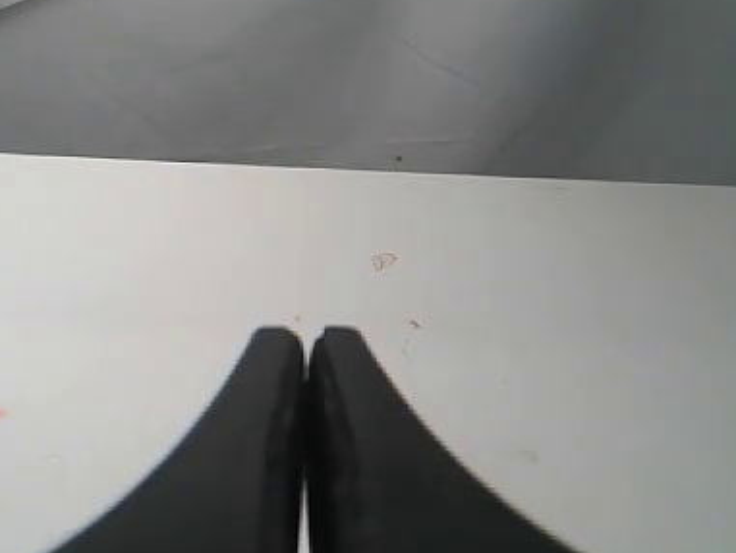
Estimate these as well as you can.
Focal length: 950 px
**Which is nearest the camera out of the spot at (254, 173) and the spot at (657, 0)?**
The spot at (254, 173).

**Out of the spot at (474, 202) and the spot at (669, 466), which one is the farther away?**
The spot at (474, 202).

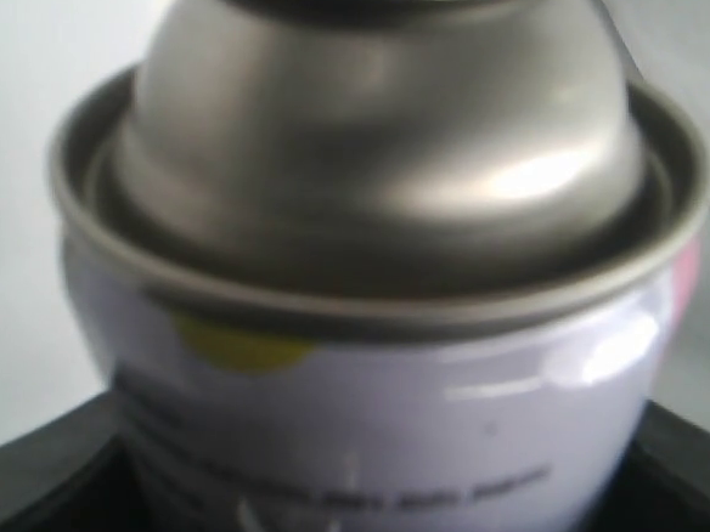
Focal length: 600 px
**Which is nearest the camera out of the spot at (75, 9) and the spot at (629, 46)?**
The spot at (75, 9).

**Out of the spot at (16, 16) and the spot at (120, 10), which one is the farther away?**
The spot at (120, 10).

